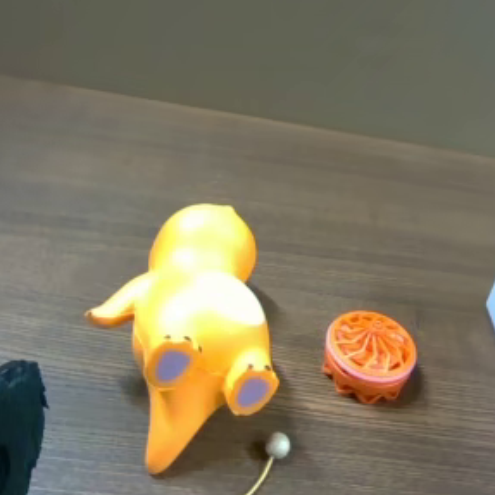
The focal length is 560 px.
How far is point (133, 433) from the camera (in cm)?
26.8
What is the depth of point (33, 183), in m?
0.438
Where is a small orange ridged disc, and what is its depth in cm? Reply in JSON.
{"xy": [369, 354], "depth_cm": 30.9}
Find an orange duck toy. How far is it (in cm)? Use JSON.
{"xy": [200, 330], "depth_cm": 24.3}
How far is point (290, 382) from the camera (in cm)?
31.2
